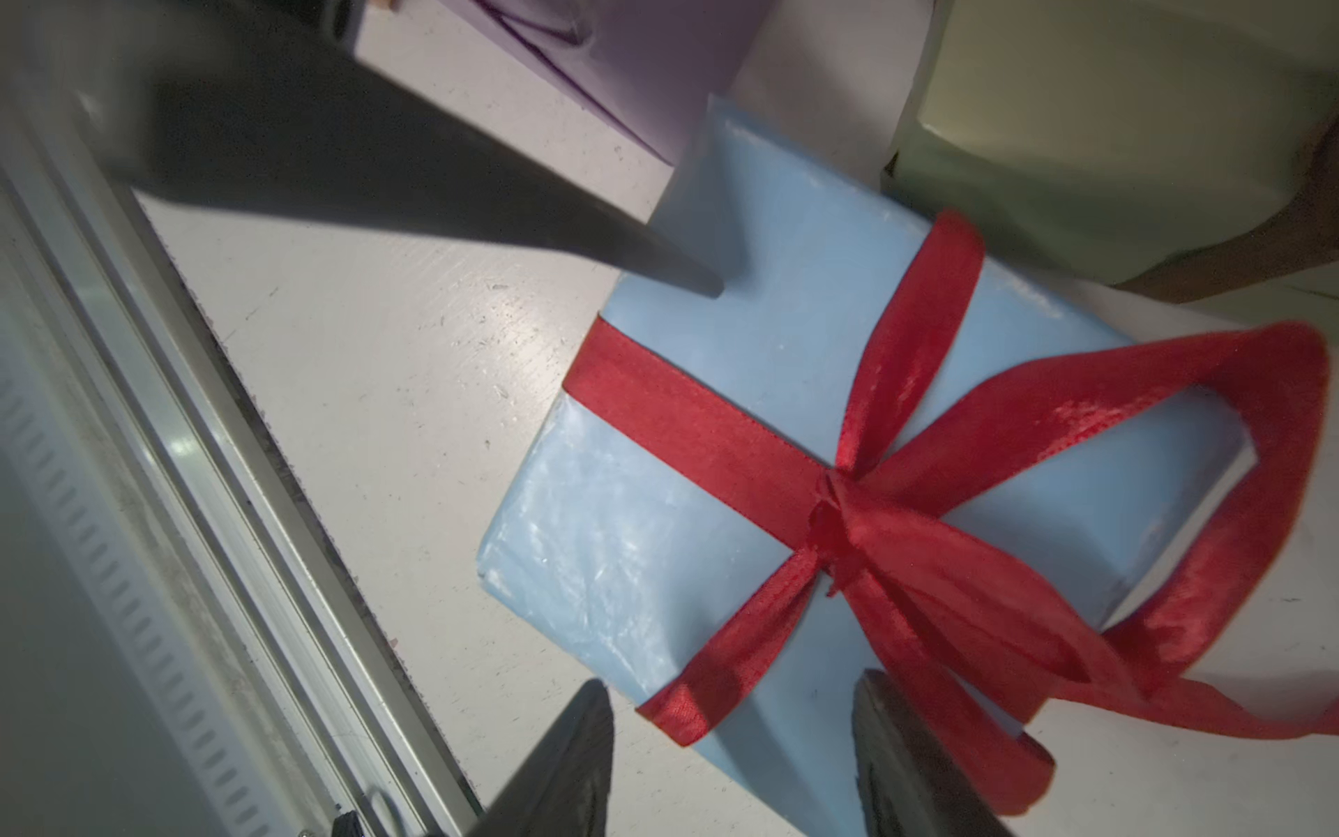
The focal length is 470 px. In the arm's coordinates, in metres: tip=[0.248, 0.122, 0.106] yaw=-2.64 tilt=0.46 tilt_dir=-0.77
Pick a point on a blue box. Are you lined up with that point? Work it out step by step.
Blue box: pixel (625, 582)
Where the gripper would land: (705, 652)
Gap right in the picture: about -0.021 m
Gap up in the picture: about 0.014 m
Picture right, in the arm's axes = (cos(yaw), sin(yaw)) = (cos(-2.64), sin(-2.64)) = (-0.877, -0.481)
Picture up, in the arm's axes = (-sin(yaw), cos(yaw)) = (0.481, -0.877)
Move = gap right * picture right + gap up * picture up = -0.021 * (-0.877, -0.481) + 0.014 * (0.481, -0.877) = (0.025, -0.002) m
New position = tip + move = (0.248, 0.122) + (0.025, -0.002) = (0.273, 0.120) m
Distance to move = sqrt(0.025^2 + (-0.002)^2) = 0.025 m
Lined up (within 0.02 m)? 0.025 >= 0.02, so no
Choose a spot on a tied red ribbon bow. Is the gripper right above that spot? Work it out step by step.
Tied red ribbon bow: pixel (955, 608)
Where the gripper would land: (705, 652)
Gap right in the picture: about 0.053 m
Gap up in the picture: about 0.016 m
Picture right, in the arm's axes = (cos(yaw), sin(yaw)) = (cos(-2.64), sin(-2.64)) = (-0.877, -0.481)
Picture up, in the arm's axes = (-sin(yaw), cos(yaw)) = (0.481, -0.877)
Move = gap right * picture right + gap up * picture up = 0.053 * (-0.877, -0.481) + 0.016 * (0.481, -0.877) = (-0.039, -0.040) m
New position = tip + move = (0.248, 0.122) + (-0.039, -0.040) = (0.209, 0.082) m
Distance to move = sqrt((-0.039)^2 + (-0.040)^2) = 0.056 m
Lined up (within 0.02 m)? 0.056 >= 0.02, so no
